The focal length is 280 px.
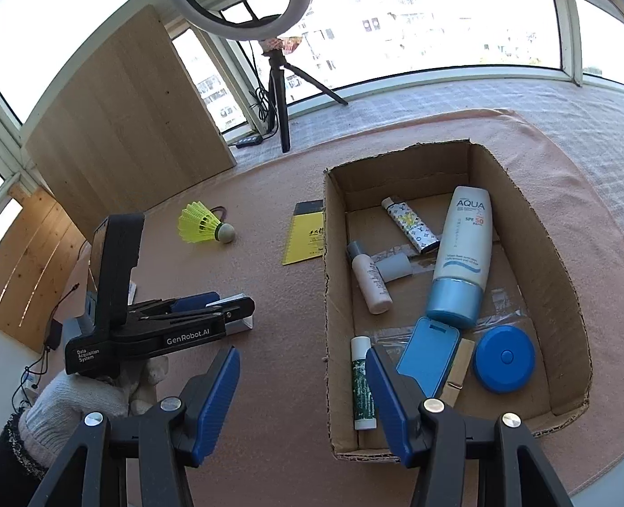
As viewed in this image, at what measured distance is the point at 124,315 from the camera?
0.510 ft

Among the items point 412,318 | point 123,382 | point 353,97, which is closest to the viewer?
point 123,382

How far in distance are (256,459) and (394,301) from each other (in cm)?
18.3

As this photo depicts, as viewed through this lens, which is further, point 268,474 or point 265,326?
point 265,326

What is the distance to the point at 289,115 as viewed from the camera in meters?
0.573

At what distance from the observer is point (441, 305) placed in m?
0.186

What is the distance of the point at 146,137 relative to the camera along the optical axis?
470mm

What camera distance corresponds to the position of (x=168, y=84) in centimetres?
40.4

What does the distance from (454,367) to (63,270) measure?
0.967 metres

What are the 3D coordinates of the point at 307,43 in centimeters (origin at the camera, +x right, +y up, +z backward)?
(-0.4, 47.1, -48.6)

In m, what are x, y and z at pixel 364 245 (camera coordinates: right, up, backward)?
(0.053, 0.008, -0.276)

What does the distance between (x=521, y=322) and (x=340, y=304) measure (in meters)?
0.154

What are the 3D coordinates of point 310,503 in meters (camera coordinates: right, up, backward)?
(0.001, -0.189, -0.147)

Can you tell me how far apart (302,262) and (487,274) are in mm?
188

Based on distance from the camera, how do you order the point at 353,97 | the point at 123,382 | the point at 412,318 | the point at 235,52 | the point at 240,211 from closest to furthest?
the point at 123,382 → the point at 412,318 → the point at 240,211 → the point at 235,52 → the point at 353,97

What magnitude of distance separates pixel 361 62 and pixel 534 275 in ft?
1.873

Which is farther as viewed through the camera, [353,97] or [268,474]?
[353,97]

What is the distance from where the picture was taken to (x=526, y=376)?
136 mm

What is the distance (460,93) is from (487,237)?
431mm

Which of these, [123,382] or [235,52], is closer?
[123,382]

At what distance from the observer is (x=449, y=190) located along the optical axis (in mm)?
280

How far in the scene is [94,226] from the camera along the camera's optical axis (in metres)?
0.611

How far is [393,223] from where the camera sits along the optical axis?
281mm
